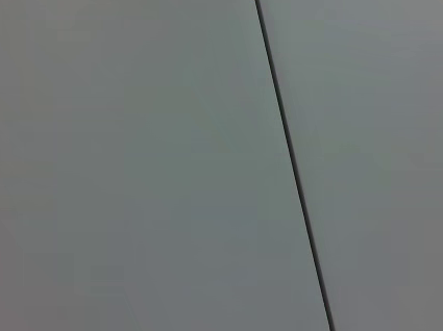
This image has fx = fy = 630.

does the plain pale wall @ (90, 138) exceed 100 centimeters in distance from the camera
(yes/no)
no
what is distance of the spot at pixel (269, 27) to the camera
~48.2 centimeters
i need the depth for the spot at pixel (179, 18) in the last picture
~46.8 centimeters
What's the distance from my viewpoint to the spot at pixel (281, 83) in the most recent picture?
~46.6 centimeters
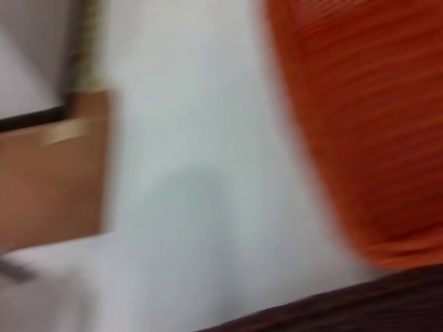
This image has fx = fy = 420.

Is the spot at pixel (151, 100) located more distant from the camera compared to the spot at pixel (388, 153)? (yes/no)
yes
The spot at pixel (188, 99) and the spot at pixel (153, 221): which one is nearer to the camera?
the spot at pixel (153, 221)
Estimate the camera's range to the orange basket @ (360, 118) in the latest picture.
~35.5 centimeters
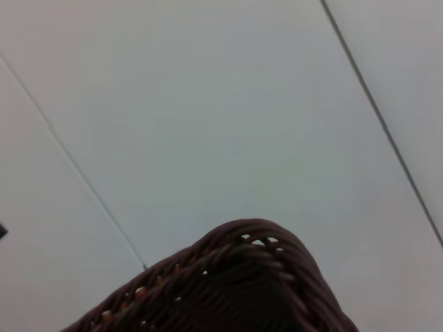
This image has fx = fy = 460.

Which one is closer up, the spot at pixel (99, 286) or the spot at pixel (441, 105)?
the spot at pixel (441, 105)
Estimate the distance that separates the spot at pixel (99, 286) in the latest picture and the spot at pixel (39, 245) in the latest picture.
~11.0 centimeters
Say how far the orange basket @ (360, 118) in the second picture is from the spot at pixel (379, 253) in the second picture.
~14.9 centimeters
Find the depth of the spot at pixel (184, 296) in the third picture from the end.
~38.6 centimeters
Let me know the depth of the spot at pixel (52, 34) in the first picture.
~43.9 centimeters
